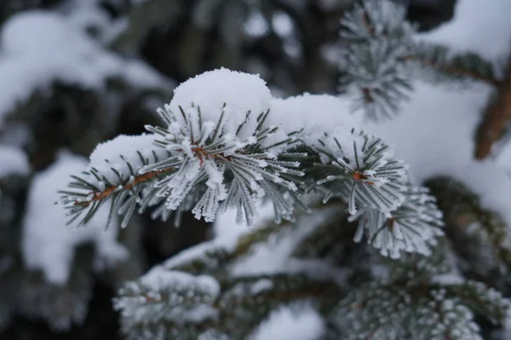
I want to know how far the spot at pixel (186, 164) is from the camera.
About 217 mm.
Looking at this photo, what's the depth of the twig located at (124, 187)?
About 251 mm.
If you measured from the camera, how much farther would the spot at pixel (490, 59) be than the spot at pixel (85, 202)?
About 127 mm.
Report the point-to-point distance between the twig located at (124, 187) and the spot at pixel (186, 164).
About 45 mm.
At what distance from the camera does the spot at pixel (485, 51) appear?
About 371 mm.
